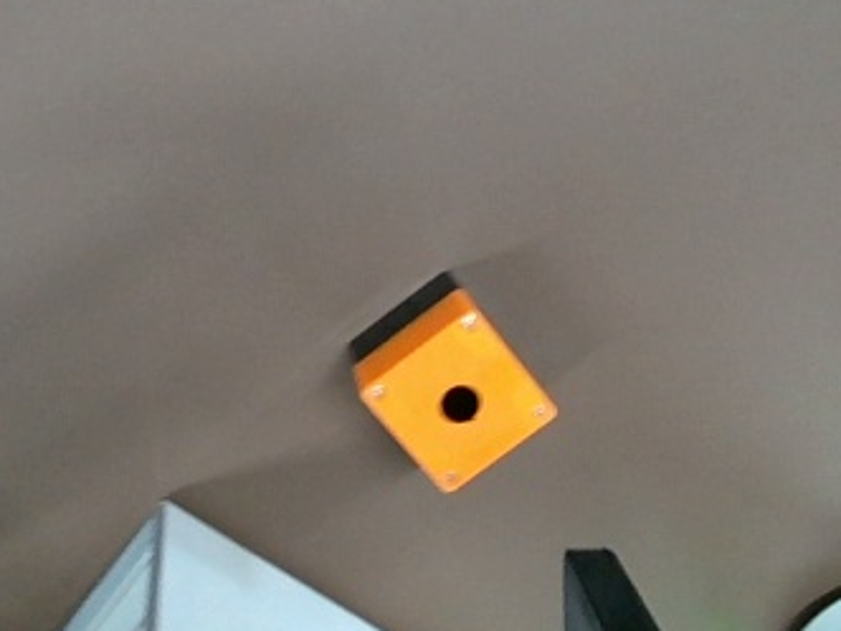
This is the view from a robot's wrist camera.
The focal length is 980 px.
Query: 40 cm forward along the gripper axis — would that still leave it short of the orange block? Yes or no?
Result: no
Query: teleop check: sideways distance from claw to the orange block? No need to be exact.
Result: 7 cm to the right
